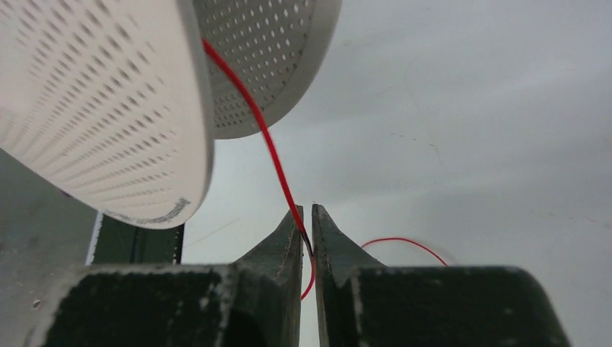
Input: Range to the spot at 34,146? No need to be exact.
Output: roughly 104 mm
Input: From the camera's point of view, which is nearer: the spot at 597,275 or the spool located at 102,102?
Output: the spool located at 102,102
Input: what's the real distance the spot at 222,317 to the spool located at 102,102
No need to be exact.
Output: roughly 61 mm
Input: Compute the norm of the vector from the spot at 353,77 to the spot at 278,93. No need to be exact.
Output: roughly 319 mm
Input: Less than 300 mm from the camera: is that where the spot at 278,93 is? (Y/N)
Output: Y
